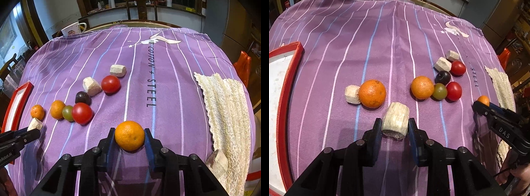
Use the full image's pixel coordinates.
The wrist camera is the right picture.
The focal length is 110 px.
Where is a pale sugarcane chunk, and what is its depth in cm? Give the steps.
Pixel: (395, 119)
Opposite edges: (383, 118), (408, 122)
Apparent span = √((408 − 383)² + (122 − 118)²) = 25 px
Physical span ≈ 2.7 cm
Depth = focal length × physical span ÷ apparent span = 110 × 2.7 ÷ 25 = 11.9 cm
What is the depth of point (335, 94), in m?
0.147
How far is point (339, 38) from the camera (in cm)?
19.8
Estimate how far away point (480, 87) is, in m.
0.215
